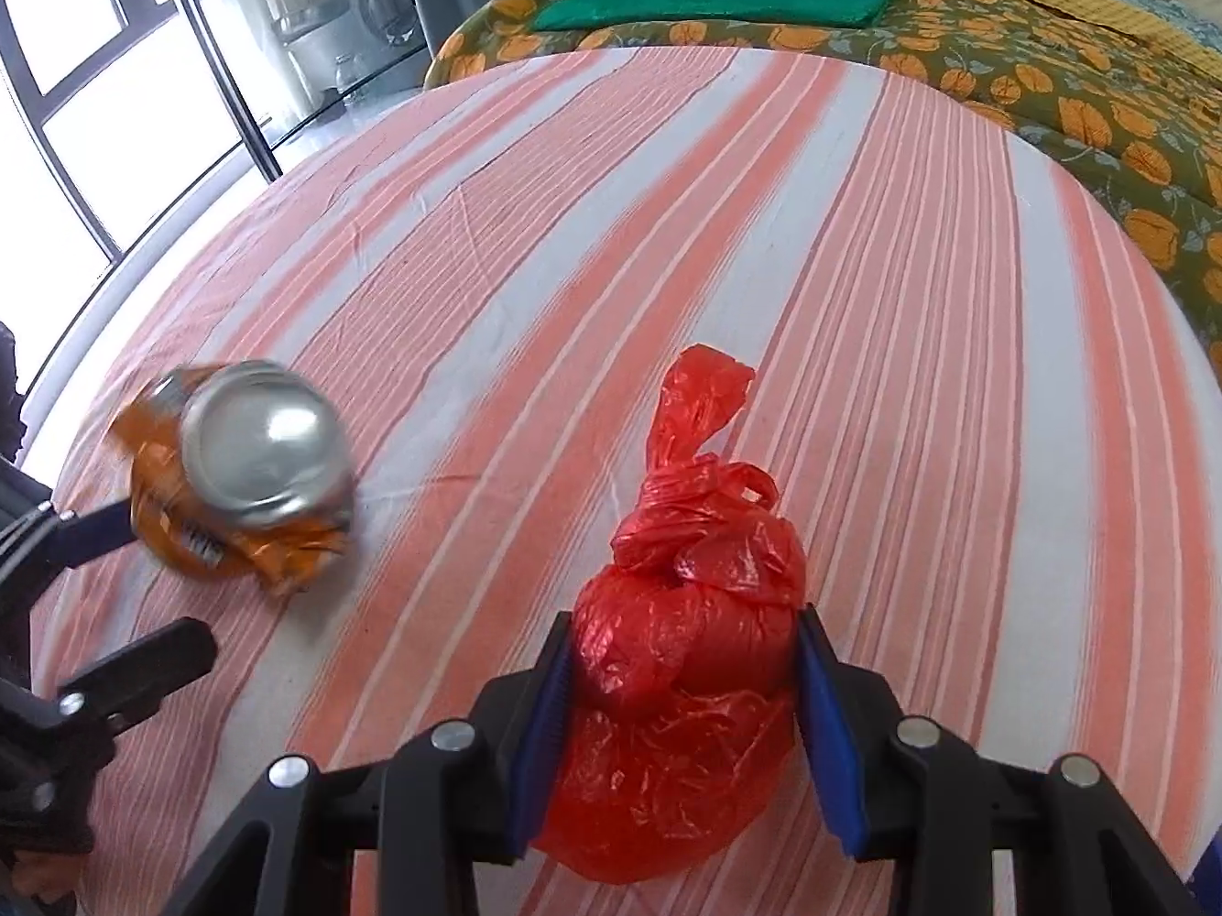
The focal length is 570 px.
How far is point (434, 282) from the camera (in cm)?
21.2
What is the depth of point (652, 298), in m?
0.190
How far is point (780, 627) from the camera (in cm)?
10.4
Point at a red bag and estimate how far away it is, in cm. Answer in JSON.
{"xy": [677, 749], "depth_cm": 9.1}
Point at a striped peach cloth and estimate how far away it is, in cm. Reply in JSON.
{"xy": [987, 422], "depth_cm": 15.2}
